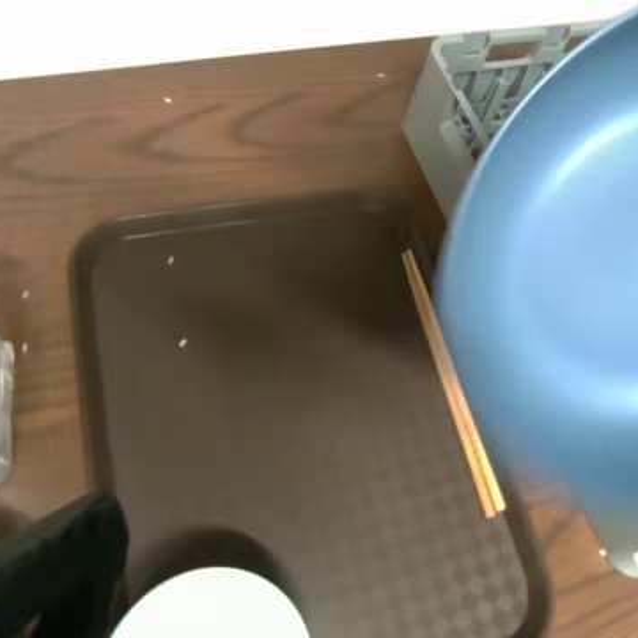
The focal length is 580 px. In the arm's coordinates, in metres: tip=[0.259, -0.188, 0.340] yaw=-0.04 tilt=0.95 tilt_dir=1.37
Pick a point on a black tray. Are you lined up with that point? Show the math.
Black tray: at (273, 435)
Going straight down, the gripper lands at: (279, 592)
Error right in the picture ≈ -0.012 m
Error up in the picture ≈ 0.112 m
Picture right, in the arm's axes = (cos(yaw), sin(yaw)) = (cos(-0.04), sin(-0.04)) = (0.999, -0.040)
Picture up, in the arm's axes = (-sin(yaw), cos(yaw)) = (0.040, 0.999)
Move = error right × picture right + error up × picture up = -0.012 × (0.999, -0.040) + 0.112 × (0.040, 0.999) = (-0.008, 0.112) m
Goal = tip + move = (0.259, -0.188) + (-0.008, 0.112) = (0.251, -0.076) m
Distance to move = √((-0.008)² + 0.112²) = 0.112 m
Lined up (within 0.02 m)? 0.112 ≥ 0.02, so no
